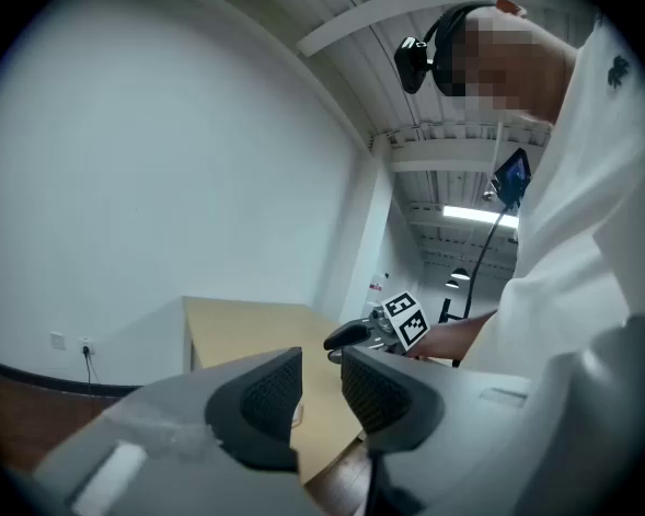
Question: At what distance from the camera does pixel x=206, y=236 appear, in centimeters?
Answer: approx. 78.5 centimeters

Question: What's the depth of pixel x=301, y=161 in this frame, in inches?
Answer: approx. 44.7 inches

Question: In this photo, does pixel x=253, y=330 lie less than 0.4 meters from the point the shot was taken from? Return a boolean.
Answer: false

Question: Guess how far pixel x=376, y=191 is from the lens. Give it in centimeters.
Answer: approx. 158.0 centimeters

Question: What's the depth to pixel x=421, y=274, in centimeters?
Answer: approx. 466.9 centimeters

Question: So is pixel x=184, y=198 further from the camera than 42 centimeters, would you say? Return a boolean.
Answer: true

